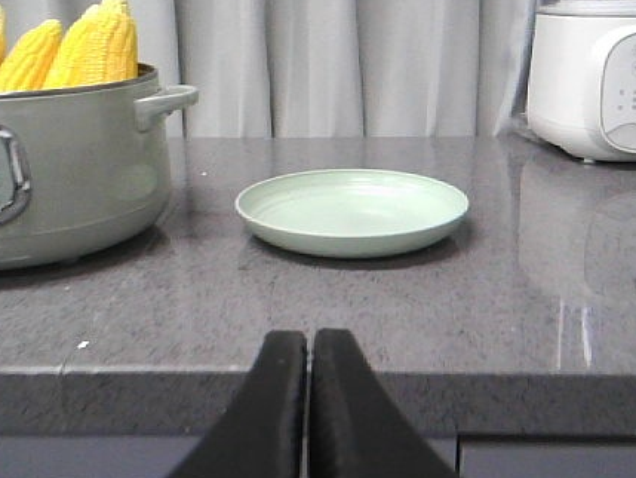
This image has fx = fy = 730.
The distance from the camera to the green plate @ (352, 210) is 0.665 meters.
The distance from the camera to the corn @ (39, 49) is 0.649 meters.
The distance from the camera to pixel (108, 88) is 0.534 meters.
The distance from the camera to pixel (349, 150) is 0.923 meters.
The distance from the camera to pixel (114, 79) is 0.595 meters.
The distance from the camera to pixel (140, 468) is 0.451 meters.
